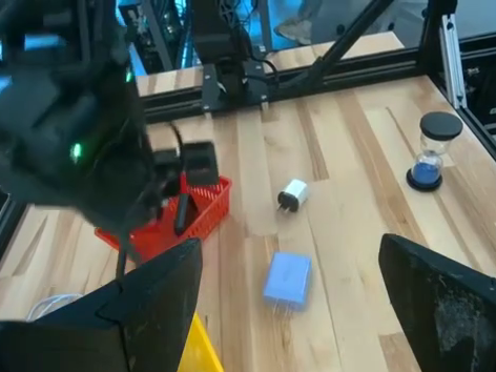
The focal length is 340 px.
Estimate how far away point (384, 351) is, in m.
0.337
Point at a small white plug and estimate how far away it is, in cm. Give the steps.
Location: (292, 197)
Endpoints: (284, 208), (303, 180)
Size in the image = √((303 − 284)² + (208 − 180)²) = 34 px
True size ≈ 4.6 cm
Distance = focal length × true size / size in the image = 340 × 4.6 / 34 = 46.0 cm
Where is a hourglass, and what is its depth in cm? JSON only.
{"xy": [433, 152], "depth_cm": 42.0}
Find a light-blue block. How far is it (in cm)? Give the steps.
Location: (289, 279)
Endpoints: (283, 307), (291, 252)
Size in the image = √((291 − 283)² + (307 − 252)²) = 56 px
True size ≈ 6.2 cm
Distance = focal length × true size / size in the image = 340 × 6.2 / 56 = 37.6 cm
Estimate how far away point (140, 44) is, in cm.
220.9
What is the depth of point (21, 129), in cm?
19.3
